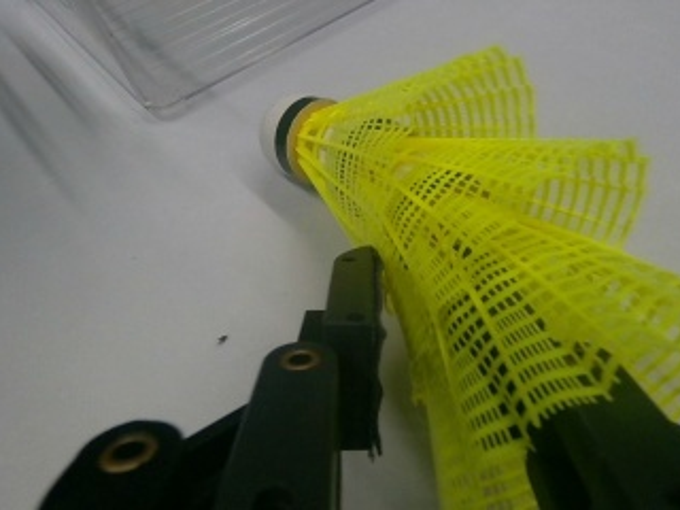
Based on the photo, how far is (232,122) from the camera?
7.20 inches

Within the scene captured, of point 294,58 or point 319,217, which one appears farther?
point 294,58

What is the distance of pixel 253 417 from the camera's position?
0.190ft

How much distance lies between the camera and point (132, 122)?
189 mm

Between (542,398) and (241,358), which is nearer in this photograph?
(542,398)

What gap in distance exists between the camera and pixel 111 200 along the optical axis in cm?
16.5

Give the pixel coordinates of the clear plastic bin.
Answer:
(190,43)

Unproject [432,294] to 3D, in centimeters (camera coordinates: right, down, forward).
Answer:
(1.6, 0.7, 8.0)

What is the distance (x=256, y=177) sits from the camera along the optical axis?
0.537ft

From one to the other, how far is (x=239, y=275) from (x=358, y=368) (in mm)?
77

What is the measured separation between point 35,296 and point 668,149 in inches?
8.29

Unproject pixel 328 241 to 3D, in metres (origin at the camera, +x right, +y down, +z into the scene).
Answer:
(-0.003, -0.004, 0.144)

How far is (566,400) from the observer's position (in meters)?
0.059

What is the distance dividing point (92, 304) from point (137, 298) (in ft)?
0.043

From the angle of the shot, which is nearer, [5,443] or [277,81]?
[5,443]

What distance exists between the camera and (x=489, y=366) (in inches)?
2.73

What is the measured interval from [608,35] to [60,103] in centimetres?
23.6

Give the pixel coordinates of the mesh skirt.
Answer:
(521, 264)

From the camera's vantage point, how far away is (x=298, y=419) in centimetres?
5.7
